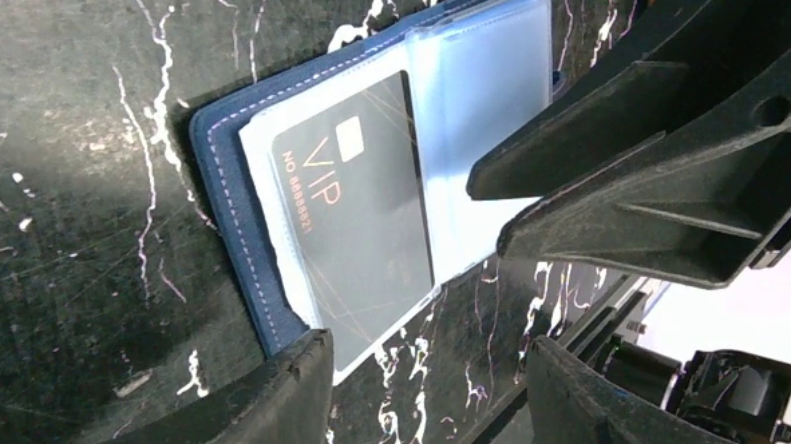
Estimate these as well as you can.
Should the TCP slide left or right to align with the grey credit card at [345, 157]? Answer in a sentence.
To reach the grey credit card, the hand has to go left.

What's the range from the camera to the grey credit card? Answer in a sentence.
From where the picture was taken, the grey credit card is about 163mm away.

